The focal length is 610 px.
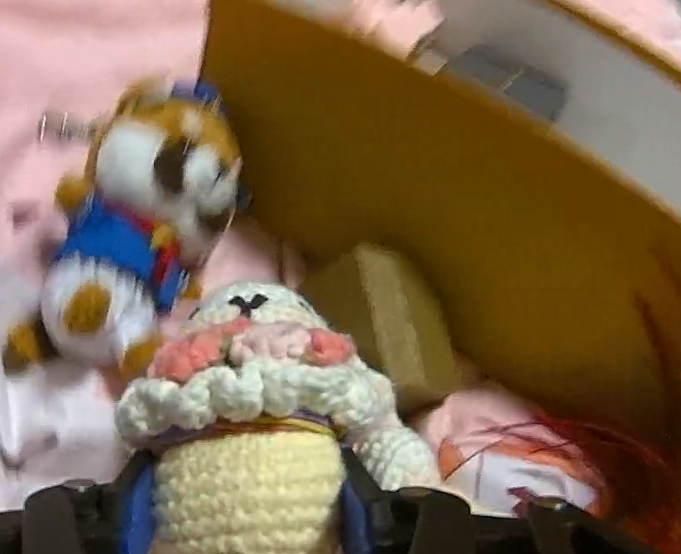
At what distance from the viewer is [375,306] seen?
0.229 m

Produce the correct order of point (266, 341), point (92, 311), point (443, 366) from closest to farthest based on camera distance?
point (266, 341) → point (92, 311) → point (443, 366)

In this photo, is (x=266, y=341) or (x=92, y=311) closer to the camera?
(x=266, y=341)

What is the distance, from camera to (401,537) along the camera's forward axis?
0.300 feet

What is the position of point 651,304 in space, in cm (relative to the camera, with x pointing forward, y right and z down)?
(21.6, 12.0, 0.9)

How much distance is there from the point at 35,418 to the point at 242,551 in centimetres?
14.0

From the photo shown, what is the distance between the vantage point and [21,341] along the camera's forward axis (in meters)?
0.216

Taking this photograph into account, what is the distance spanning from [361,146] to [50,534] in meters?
0.212

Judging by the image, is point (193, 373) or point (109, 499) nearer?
point (109, 499)

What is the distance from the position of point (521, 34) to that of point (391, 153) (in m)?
0.210

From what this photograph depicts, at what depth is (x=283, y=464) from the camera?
11.2cm

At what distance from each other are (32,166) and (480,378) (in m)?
0.219

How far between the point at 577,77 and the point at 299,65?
0.227 m

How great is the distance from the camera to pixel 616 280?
221 mm

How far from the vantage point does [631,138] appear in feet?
1.259

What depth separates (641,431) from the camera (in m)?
0.228

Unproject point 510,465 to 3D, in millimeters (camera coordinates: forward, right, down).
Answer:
(226, 67, 71)

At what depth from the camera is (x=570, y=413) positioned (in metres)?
0.259

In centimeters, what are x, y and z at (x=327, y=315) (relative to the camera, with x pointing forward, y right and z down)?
(24.4, -0.5, 1.5)

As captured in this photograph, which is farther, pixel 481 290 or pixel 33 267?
pixel 481 290

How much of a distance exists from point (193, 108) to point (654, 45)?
1.480 feet

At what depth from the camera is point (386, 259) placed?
0.814 ft

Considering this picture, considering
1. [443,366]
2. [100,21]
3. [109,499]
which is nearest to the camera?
[109,499]
